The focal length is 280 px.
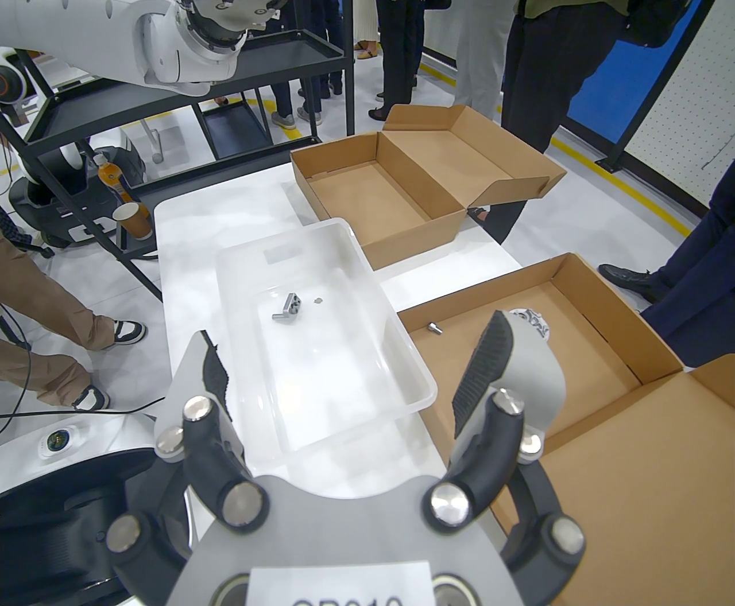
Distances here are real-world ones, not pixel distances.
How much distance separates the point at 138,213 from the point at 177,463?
942mm

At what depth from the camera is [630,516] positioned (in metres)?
0.232

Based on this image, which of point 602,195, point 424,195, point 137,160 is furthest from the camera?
point 602,195

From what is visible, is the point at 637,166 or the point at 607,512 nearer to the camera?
the point at 607,512

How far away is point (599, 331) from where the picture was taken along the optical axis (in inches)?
16.17

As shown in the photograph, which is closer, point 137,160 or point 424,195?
point 424,195

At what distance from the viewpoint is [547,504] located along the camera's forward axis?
0.068 metres

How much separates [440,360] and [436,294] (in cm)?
11.7

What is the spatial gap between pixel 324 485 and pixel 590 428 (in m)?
0.305

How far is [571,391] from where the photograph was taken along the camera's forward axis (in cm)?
37.0

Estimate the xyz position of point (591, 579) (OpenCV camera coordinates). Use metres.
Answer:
(0.200, 0.235, 0.207)

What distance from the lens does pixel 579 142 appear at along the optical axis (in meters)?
1.921

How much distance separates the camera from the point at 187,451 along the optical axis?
7.0 cm

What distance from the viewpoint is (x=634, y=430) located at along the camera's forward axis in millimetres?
274

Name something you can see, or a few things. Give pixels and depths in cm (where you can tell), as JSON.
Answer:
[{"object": "bolt", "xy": [434, 327], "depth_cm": 42.1}, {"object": "black shelf rack", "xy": [205, 90]}, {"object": "small grey metal bracket", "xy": [286, 307], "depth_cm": 43.1}]

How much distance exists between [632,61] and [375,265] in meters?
2.295

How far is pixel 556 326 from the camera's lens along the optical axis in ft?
1.383

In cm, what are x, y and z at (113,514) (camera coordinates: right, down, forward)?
(-53.0, 45.7, 55.6)
